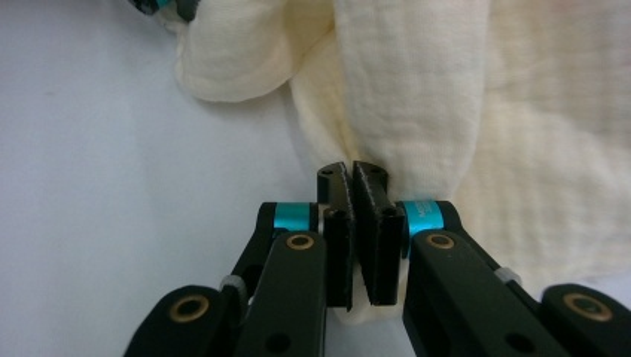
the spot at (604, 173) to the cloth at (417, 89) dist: 6 cm
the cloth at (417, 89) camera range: 8 cm
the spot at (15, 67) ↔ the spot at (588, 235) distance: 23 cm
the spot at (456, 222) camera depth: 8 cm
